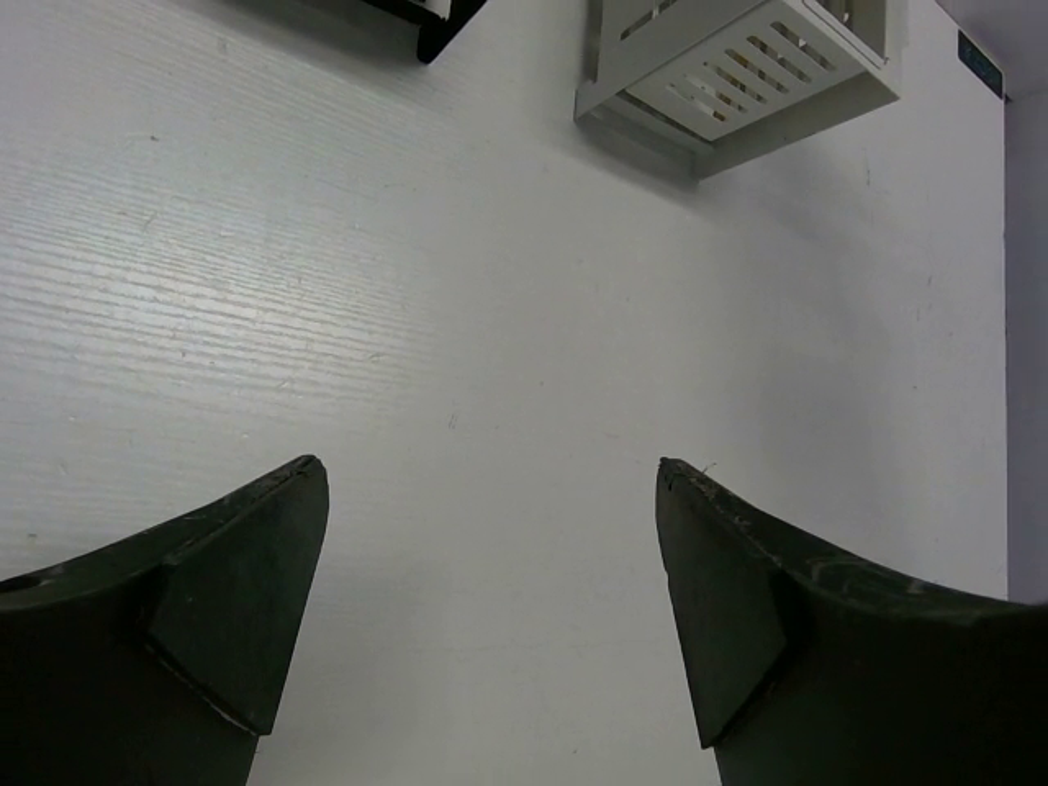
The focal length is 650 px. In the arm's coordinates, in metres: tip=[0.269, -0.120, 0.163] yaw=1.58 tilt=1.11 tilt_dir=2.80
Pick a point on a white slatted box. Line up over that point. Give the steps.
White slatted box: pixel (737, 81)
Where the gripper would land: (295, 472)
Gap right in the image ≈ 0.199 m
Gap up in the image ≈ 0.207 m
Image right, in the arm's axes = (cos(yaw), sin(yaw)) = (cos(1.58), sin(1.58)) = (-0.009, 1.000)
Image up, in the arm's axes = (-sin(yaw), cos(yaw)) = (-1.000, -0.009)
Move = gap right × image right + gap up × image up = 0.199 × (-0.009, 1.000) + 0.207 × (-1.000, -0.009) = (-0.209, 0.197) m
Goal = tip + move = (0.269, -0.120) + (-0.209, 0.197) = (0.060, 0.077) m
Length of the move = √((-0.209)² + 0.197²) = 0.287 m
Lined up before the move (within 0.02 m)? 0.287 ≥ 0.02, so no
